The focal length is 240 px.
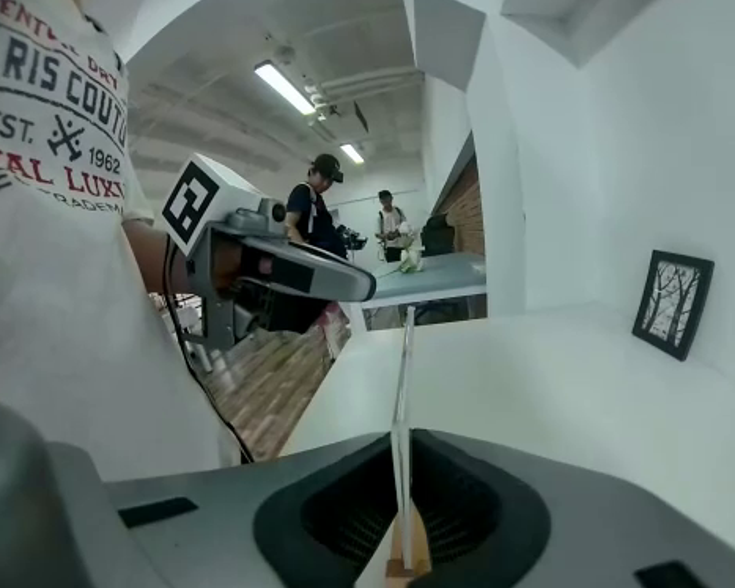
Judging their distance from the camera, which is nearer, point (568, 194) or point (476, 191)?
point (568, 194)

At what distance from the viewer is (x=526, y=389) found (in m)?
0.241

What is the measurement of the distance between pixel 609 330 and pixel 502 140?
1.563 feet

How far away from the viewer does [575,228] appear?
15.22 inches

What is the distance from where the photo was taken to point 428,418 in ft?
0.802

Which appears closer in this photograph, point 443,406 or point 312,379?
point 443,406

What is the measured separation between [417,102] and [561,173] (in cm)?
368.5

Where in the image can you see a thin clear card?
[405,371]

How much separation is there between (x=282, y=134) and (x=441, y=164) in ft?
9.758

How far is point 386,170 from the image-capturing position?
13.397 feet

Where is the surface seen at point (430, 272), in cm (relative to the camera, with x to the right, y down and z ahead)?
(34.4, -12.1, 128.2)

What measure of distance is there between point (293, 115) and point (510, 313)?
4.063m

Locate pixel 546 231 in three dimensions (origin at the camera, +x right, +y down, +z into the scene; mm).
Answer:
(368, -141, 408)

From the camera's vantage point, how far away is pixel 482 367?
0.314m

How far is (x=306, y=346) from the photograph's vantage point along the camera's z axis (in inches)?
108.23

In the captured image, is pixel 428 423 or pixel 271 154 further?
pixel 271 154

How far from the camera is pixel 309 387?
6.135 ft

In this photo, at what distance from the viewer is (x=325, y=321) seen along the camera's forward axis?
0.788 ft
